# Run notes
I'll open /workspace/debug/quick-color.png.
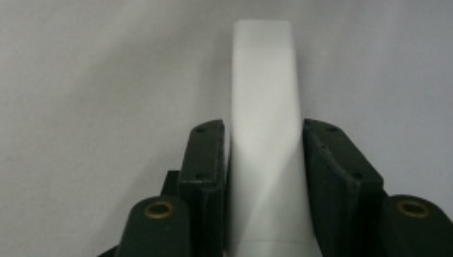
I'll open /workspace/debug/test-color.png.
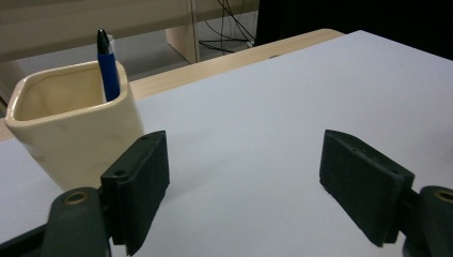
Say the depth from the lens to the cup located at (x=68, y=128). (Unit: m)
0.164 m
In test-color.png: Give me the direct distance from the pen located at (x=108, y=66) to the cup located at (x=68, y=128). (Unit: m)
0.052 m
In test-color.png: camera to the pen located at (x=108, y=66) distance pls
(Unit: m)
0.167 m
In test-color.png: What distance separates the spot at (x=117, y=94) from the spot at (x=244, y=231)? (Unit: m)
0.162 m
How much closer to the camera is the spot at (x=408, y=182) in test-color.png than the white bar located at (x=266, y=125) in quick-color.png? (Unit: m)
0.022 m
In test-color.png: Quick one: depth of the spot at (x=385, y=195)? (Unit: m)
0.070 m
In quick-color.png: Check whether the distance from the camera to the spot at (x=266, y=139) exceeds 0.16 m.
no
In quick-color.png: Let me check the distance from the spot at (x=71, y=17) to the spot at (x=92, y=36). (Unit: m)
0.014 m
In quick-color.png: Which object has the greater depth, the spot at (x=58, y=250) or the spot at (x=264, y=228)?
the spot at (x=58, y=250)
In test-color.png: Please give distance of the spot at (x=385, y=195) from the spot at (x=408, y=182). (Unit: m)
0.007 m
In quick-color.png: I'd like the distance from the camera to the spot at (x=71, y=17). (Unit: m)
0.149 m
